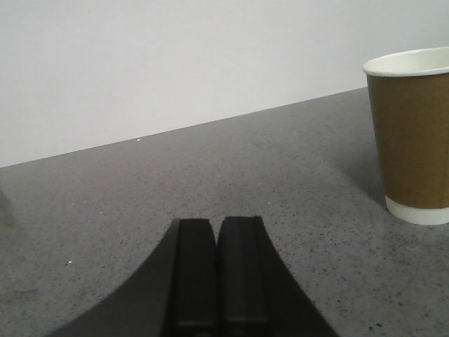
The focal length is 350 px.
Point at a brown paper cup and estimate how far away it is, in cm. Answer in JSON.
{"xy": [410, 133], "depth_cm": 26.2}
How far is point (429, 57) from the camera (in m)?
0.300
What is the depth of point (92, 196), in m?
0.482
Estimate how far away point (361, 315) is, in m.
0.221
